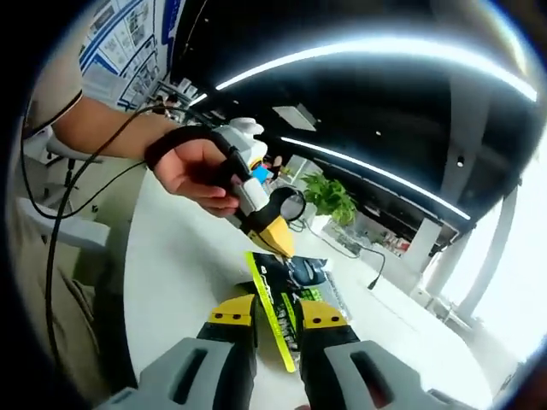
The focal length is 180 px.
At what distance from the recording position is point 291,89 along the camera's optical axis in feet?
10.209

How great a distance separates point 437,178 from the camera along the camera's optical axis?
2518 millimetres

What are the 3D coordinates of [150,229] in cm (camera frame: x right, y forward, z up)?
(-16.1, 17.6, -2.3)

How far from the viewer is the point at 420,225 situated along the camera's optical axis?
4.087m

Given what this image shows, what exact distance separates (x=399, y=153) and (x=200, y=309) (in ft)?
12.364

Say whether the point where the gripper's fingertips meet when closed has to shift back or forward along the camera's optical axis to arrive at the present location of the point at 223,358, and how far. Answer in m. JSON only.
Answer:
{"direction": "back", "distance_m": 0.079}

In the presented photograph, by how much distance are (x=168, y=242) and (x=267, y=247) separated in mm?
120

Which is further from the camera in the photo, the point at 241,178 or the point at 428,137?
the point at 428,137

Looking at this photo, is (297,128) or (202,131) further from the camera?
(297,128)

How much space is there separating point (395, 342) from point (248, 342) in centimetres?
33.3

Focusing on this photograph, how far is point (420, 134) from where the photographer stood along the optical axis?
6.641 ft

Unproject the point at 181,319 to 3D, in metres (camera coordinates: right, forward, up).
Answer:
(-0.078, 0.105, -0.084)

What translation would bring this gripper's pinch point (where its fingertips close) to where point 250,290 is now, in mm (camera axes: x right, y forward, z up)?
(-48, 62, -36)

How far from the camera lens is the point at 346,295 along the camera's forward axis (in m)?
0.346

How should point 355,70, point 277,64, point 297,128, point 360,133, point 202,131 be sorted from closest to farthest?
point 202,131
point 355,70
point 277,64
point 360,133
point 297,128

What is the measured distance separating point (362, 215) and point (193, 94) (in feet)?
20.578

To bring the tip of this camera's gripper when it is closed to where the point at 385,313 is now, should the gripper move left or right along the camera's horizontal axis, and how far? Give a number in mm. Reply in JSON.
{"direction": "right", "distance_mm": 251}

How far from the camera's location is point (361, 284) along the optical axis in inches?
19.49

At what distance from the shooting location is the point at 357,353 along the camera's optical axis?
48 mm

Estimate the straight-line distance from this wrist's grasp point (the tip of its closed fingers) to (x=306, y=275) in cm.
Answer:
8.5

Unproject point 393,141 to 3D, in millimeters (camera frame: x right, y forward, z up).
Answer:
(2014, 2692, 1268)

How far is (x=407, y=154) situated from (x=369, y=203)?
2.437 m

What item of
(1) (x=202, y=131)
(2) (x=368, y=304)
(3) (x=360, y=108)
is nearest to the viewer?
(1) (x=202, y=131)

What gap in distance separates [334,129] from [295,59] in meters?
2.024

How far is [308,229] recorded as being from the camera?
952 millimetres

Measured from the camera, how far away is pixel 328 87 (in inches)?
98.13

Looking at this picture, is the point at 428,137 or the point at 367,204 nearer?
the point at 428,137
